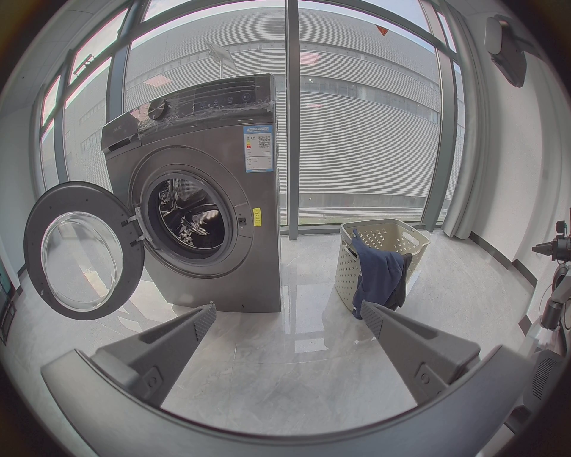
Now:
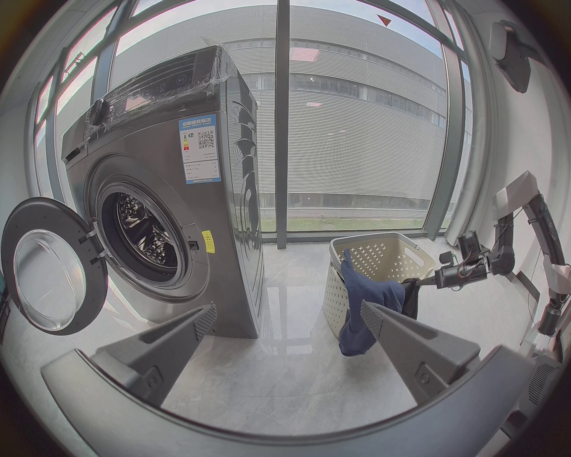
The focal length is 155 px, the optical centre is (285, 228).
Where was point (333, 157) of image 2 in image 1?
[338, 157]
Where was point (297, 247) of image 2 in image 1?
[307, 238]
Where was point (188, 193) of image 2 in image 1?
[245, 179]
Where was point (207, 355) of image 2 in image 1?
[235, 330]
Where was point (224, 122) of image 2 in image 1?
[275, 130]
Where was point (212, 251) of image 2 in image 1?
[259, 224]
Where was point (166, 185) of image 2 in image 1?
[227, 173]
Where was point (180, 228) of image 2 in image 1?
[233, 208]
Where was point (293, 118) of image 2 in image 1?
[302, 123]
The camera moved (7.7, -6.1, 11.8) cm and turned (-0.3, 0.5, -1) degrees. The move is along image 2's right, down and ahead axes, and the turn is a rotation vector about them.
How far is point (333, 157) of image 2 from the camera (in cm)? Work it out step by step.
Same point in image 1: (338, 157)
Lens distortion: too large to triangulate
Depth by eye ≈ 96.6 cm
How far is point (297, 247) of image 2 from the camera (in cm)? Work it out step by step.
Same point in image 1: (307, 238)
Lens distortion: small
With the camera's turn undone = (307, 238) rotated by (0.3, -0.5, 1) degrees = (305, 238)
Disparity in y = 238 - 247 = -9 px, too small to triangulate
Depth by eye ≈ 111.8 cm
